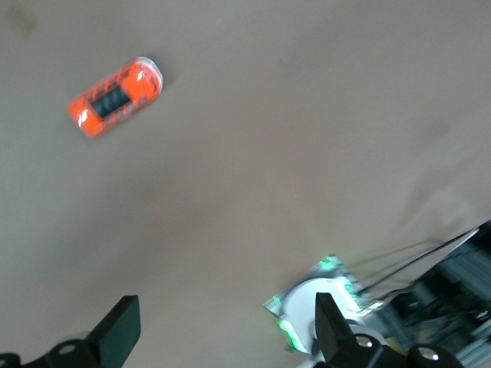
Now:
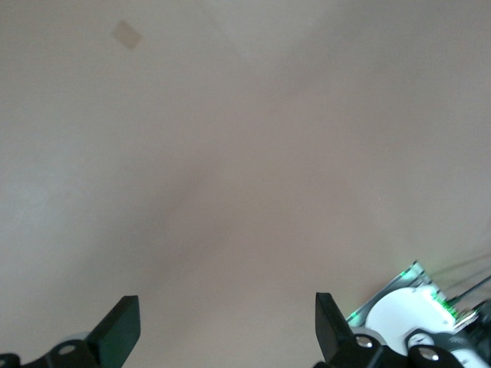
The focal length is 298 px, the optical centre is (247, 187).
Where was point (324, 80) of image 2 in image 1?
[235, 79]
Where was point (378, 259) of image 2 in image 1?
[296, 251]
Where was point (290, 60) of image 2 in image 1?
[199, 58]
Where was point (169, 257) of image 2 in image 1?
[84, 243]
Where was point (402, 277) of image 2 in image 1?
[320, 268]
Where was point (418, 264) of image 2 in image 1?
[335, 257]
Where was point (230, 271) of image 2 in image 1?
[148, 258]
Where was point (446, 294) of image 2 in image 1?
[362, 284]
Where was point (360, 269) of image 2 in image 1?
[278, 260]
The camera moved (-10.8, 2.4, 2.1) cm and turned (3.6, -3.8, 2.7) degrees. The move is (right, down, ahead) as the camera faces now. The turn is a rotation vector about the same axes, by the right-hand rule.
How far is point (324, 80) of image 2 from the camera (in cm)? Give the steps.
In image 1: (235, 79)
Lens distortion: small
Without the rotation = (235, 79) rotated by (-3.6, 3.8, -2.7) degrees = (250, 100)
Shift in x = 250 - 324 = -74 px
Pixels from centre = 250 - 247 = 3 px
Depth = (focal length * move right - pixels from centre * move ahead) / shift = (298 * (-10.8) - 3 * 2.1) / (-74) = (-3218.4 - 6.3) / (-74) = -3224.7 / (-74) = 43.6 cm
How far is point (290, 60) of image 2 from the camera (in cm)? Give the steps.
In image 1: (199, 58)
Lens distortion: small
Without the rotation = (199, 58) rotated by (-3.6, 3.8, -2.7) degrees = (215, 83)
Shift in x = 215 - 290 = -75 px
Pixels from centre = 215 - 247 = -32 px
Depth = (focal length * move right - pixels from centre * move ahead) / shift = (298 * (-10.8) - (-32) * 2.1) / (-75) = (-3218.4 - (-67.2)) / (-75) = -3151.2 / (-75) = 42.0 cm
